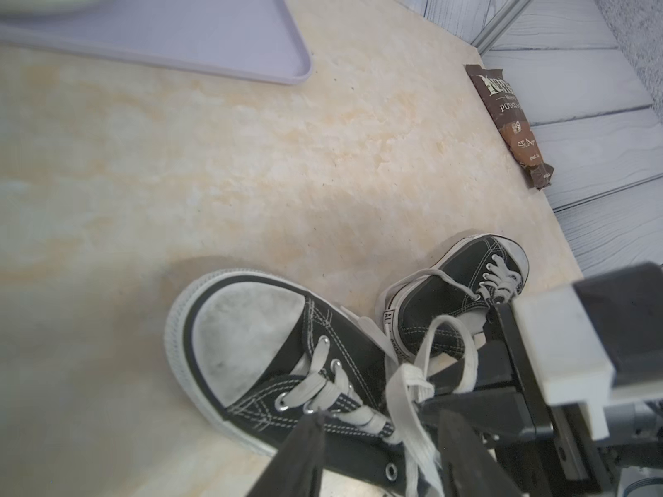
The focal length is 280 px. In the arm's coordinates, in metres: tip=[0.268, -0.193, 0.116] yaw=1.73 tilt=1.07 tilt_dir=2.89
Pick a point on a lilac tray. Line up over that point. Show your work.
Lilac tray: pixel (238, 38)
Going straight down, the gripper lands at: (294, 418)
Gap right in the picture: about -0.079 m
Gap up in the picture: about 0.274 m
Picture right, in the arm's axes = (cos(yaw), sin(yaw)) = (cos(1.73), sin(1.73)) = (-0.159, 0.987)
Picture up, in the arm's axes = (-sin(yaw), cos(yaw)) = (-0.987, -0.159)
Move = gap right * picture right + gap up * picture up = -0.079 * (-0.159, 0.987) + 0.274 * (-0.987, -0.159) = (-0.258, -0.122) m
New position = tip + move = (0.268, -0.193) + (-0.258, -0.122) = (0.010, -0.315) m
Distance to move = sqrt((-0.258)^2 + (-0.122)^2) = 0.285 m
Lined up before moving (within 0.02 m)? 0.285 >= 0.02, so no
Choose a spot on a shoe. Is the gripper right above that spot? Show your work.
Shoe: pixel (479, 275)
Going straight down, the gripper lands at: (294, 418)
Gap right in the picture: about 0.193 m
Gap up in the picture: about 0.127 m
Picture right, in the arm's axes = (cos(yaw), sin(yaw)) = (cos(1.73), sin(1.73)) = (-0.159, 0.987)
Picture up, in the arm's axes = (-sin(yaw), cos(yaw)) = (-0.987, -0.159)
Move = gap right * picture right + gap up * picture up = 0.193 * (-0.159, 0.987) + 0.127 * (-0.987, -0.159) = (-0.156, 0.170) m
New position = tip + move = (0.268, -0.193) + (-0.156, 0.170) = (0.112, -0.023) m
Distance to move = sqrt((-0.156)^2 + 0.170^2) = 0.231 m
Lined up (within 0.02 m)? 0.231 >= 0.02, so no
